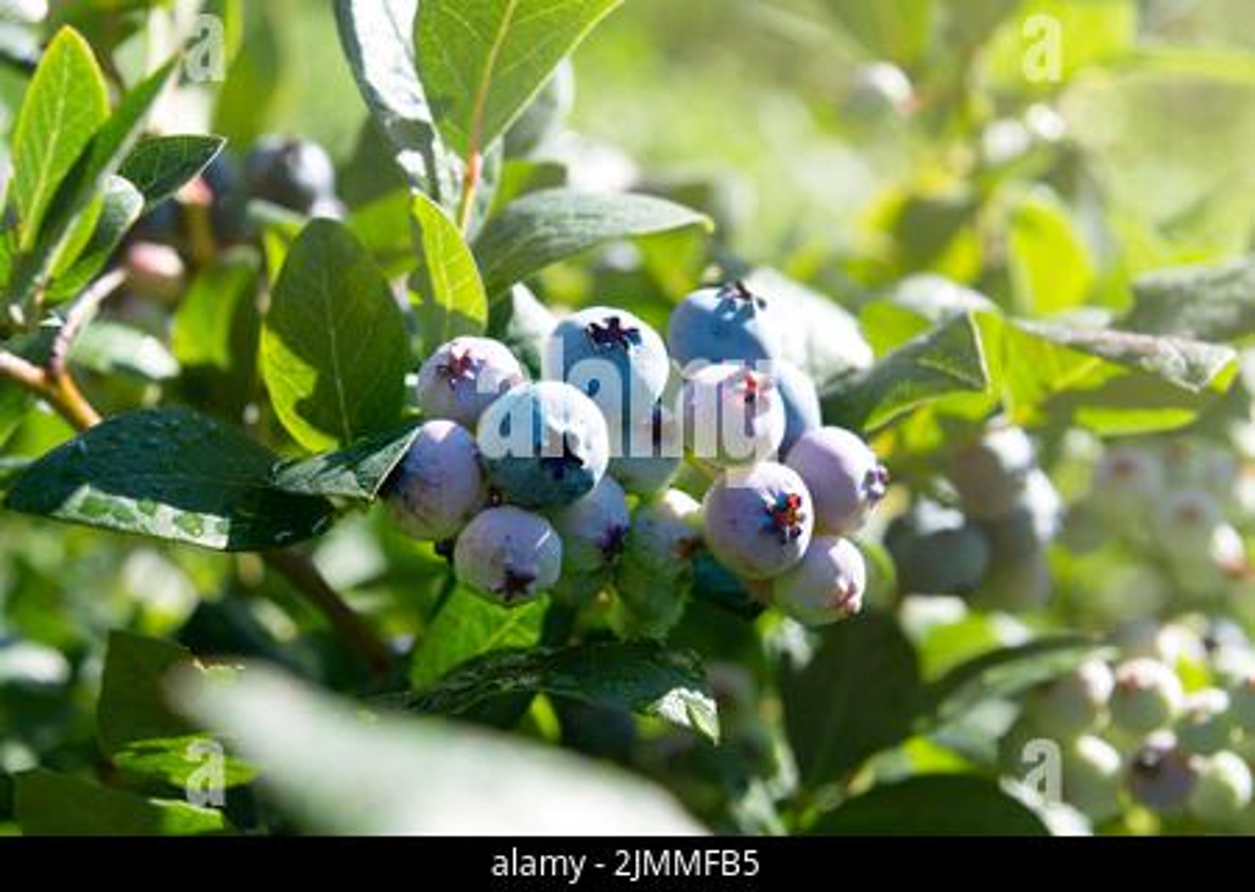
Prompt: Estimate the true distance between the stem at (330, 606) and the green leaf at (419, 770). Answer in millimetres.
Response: I'd say 178 millimetres.

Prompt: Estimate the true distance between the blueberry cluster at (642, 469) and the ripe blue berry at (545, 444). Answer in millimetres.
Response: I'd say 21 millimetres.

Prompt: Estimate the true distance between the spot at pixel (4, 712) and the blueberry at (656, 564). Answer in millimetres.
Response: I'd say 164 millimetres.

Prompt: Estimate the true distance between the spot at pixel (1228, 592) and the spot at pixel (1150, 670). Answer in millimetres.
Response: I'd say 70 millimetres.

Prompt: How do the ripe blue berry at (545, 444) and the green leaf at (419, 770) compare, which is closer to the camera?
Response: The green leaf is in front.

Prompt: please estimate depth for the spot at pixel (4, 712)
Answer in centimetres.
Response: The camera is 45.5 centimetres from the spot at pixel (4, 712).

